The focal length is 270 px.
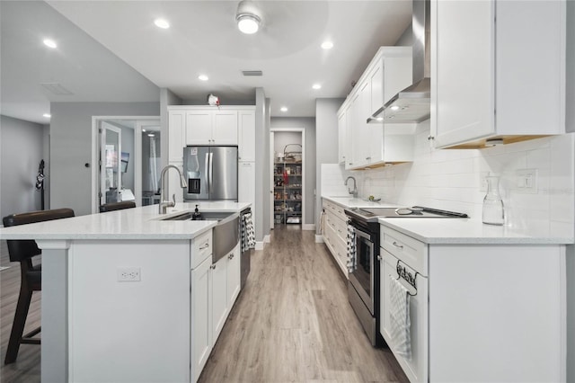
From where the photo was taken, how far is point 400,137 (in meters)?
2.79

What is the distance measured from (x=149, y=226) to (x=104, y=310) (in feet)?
1.55

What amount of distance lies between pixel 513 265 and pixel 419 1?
2.09 m

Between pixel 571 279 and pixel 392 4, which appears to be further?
pixel 392 4

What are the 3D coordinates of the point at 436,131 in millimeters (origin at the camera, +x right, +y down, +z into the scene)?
(938, -377, 1728)

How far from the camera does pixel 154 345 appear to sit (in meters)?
1.40

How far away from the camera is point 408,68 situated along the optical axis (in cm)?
264

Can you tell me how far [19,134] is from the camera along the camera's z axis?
23.0 feet

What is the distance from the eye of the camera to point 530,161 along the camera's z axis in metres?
1.42

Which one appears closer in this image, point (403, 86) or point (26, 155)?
point (403, 86)

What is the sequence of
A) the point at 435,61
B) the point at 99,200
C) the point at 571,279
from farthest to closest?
the point at 99,200, the point at 435,61, the point at 571,279

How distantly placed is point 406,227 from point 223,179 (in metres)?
3.76

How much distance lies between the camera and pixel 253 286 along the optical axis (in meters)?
3.05

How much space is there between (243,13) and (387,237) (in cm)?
223

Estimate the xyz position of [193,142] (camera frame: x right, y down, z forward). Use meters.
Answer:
(-1.69, -0.88, 4.93)

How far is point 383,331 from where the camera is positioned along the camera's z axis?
1.82 metres

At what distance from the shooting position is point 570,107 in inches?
48.1

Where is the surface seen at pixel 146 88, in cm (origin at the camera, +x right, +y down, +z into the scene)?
(-261, -191, 508)

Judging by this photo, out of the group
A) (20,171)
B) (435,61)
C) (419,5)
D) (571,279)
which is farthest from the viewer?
(20,171)

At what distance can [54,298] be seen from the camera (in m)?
1.40

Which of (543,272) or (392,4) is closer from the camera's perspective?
(543,272)

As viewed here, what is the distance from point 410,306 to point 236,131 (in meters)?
4.16

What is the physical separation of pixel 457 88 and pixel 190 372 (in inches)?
80.9
